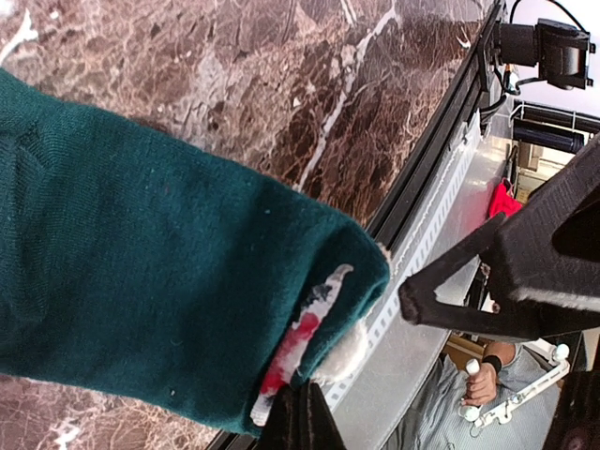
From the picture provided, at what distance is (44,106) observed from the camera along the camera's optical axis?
61mm

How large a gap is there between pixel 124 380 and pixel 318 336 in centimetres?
6.8

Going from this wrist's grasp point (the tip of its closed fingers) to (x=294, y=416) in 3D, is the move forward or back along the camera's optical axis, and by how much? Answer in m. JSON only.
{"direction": "back", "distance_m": 0.020}

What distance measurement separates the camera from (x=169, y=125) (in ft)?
0.307

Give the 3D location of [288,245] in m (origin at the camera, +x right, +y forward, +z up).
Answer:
(-0.001, 0.089, -0.005)

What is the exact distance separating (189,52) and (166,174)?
4.2 centimetres

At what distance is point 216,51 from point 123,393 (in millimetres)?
123

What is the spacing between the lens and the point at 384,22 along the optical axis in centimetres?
16.0

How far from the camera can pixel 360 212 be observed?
0.628 ft

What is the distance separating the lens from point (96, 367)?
8.4 cm

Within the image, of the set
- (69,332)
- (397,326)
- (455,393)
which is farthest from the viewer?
(455,393)

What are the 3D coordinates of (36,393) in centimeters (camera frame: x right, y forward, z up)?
(-8.9, 7.6, -5.8)

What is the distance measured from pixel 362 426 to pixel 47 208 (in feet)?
1.299

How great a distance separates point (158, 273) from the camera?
90 mm

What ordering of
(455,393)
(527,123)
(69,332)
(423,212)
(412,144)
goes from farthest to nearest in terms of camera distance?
1. (455,393)
2. (527,123)
3. (423,212)
4. (412,144)
5. (69,332)

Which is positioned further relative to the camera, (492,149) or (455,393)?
(455,393)

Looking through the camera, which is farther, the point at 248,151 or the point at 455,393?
the point at 455,393

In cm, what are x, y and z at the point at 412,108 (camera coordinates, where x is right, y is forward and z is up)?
(8.6, 20.9, 8.4)

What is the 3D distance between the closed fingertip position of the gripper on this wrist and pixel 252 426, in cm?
2.2

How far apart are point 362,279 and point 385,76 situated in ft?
0.469

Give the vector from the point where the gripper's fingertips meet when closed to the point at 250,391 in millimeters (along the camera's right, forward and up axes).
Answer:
(-15, 1, 0)

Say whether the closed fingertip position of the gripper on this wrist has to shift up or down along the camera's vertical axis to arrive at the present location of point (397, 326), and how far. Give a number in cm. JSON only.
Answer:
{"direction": "down", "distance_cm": 4.7}

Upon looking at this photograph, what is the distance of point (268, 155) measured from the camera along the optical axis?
12.7 centimetres

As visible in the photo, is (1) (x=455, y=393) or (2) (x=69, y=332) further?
(1) (x=455, y=393)

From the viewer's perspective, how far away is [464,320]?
116 mm

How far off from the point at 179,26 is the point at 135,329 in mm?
97

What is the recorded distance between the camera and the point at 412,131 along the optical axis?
0.217 metres
